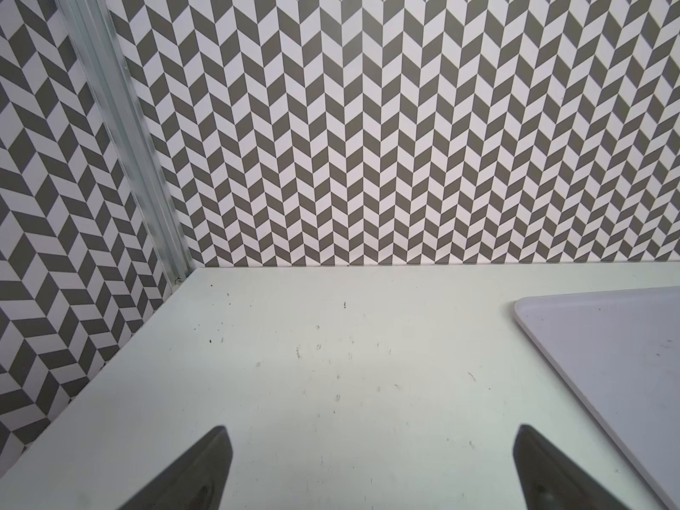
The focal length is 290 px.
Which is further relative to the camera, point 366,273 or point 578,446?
point 366,273

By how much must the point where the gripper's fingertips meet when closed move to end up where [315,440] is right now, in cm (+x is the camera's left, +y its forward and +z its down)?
(2.2, 12.8, 8.3)

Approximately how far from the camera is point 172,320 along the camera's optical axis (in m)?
0.346

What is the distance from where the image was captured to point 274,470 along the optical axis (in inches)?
7.98

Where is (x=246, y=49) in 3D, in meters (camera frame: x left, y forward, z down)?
(0.118, 0.380, -0.245)

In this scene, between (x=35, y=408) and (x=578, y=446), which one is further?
(x=35, y=408)

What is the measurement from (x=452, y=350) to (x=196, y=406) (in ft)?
0.820

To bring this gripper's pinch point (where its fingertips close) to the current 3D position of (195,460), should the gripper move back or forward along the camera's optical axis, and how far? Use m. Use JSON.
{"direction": "back", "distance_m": 0.018}

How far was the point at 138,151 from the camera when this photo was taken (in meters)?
0.406

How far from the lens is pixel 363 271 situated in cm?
43.2

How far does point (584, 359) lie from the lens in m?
0.280

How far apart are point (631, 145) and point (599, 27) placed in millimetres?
170

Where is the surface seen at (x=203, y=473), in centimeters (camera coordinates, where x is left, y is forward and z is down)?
(3.7, 7.8, 5.6)

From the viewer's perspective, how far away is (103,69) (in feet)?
1.199

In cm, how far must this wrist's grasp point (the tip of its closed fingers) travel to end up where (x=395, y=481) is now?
14.3

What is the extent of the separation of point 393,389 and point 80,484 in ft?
0.794

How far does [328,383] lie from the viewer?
0.265 m

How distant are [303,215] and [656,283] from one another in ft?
1.743

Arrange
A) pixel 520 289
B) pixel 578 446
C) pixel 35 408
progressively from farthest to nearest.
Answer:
pixel 520 289, pixel 35 408, pixel 578 446

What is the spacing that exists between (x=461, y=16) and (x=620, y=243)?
431mm

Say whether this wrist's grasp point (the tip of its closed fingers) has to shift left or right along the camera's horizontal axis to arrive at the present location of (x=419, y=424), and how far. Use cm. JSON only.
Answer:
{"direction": "right", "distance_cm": 6.2}

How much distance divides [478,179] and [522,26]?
17.7 centimetres

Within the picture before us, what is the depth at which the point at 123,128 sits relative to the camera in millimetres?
391

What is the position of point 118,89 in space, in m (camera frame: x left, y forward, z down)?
(0.278, 0.378, -0.194)

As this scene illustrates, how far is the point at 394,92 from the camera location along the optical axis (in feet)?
1.296

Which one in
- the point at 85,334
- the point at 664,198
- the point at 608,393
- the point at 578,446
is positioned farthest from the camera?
the point at 664,198
